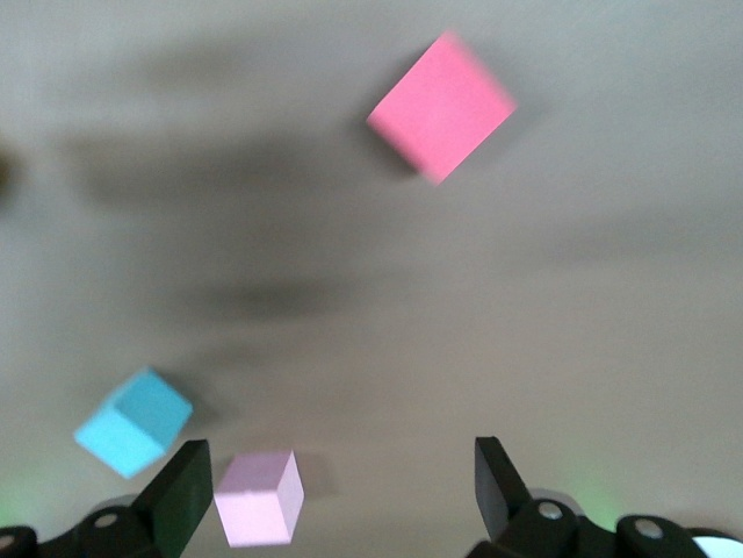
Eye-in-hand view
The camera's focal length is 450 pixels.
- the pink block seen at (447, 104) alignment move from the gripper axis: 5.4 cm to the right, 14.9 cm up.
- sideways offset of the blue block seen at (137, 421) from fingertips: 19.0 cm to the left.
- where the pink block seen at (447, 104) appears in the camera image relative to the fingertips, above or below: Above.
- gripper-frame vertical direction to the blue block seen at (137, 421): Down.
